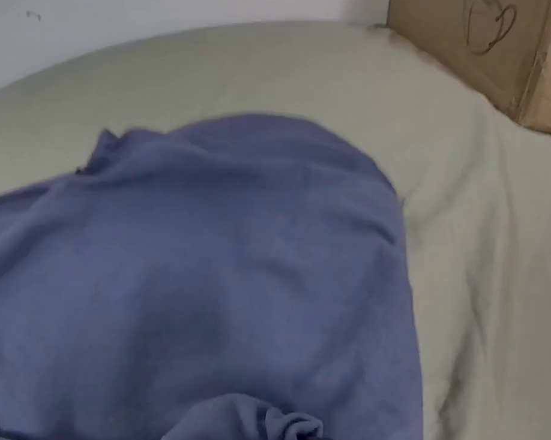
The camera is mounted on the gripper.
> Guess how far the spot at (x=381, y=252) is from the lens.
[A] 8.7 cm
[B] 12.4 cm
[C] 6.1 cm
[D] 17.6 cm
[D] 17.6 cm
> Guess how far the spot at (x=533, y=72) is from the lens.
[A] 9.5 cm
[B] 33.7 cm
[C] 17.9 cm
[B] 33.7 cm
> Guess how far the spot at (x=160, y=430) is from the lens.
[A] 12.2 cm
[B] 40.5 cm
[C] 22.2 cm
[A] 12.2 cm
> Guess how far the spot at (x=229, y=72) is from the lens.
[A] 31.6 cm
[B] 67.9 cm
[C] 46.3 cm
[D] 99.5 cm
[C] 46.3 cm
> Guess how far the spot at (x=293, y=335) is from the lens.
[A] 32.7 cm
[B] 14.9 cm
[B] 14.9 cm
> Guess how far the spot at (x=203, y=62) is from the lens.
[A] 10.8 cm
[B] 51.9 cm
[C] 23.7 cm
[B] 51.9 cm
